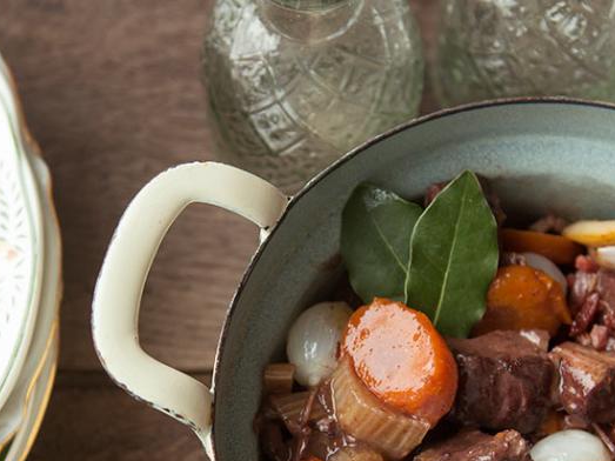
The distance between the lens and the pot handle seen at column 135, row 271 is 42 centimetres.
